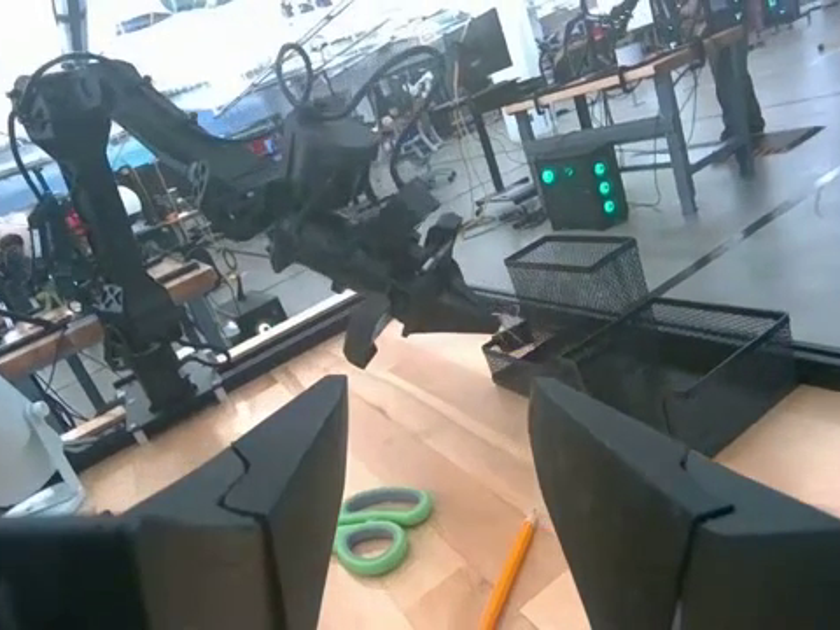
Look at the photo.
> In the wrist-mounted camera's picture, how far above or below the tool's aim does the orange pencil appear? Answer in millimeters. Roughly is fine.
187 mm down
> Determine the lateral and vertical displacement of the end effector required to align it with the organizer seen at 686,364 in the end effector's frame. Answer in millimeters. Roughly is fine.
210 mm right; 131 mm down
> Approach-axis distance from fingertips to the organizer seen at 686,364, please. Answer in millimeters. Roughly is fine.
290 mm
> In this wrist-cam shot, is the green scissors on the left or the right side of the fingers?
left
